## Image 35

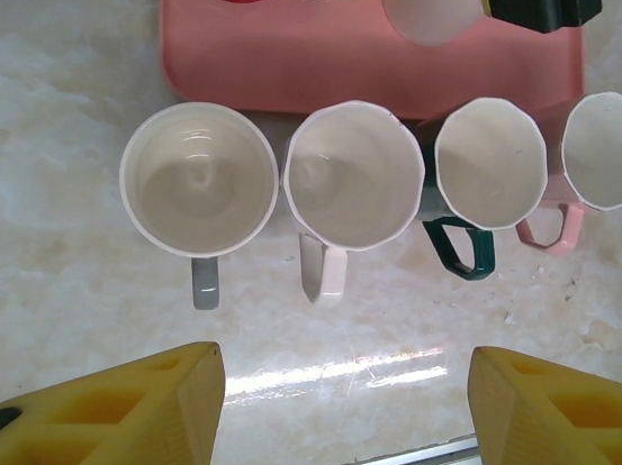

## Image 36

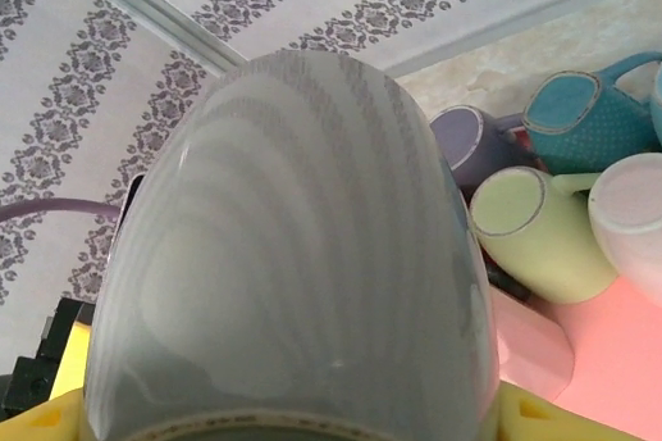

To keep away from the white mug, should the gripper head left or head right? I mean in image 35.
Right
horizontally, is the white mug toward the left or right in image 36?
Right
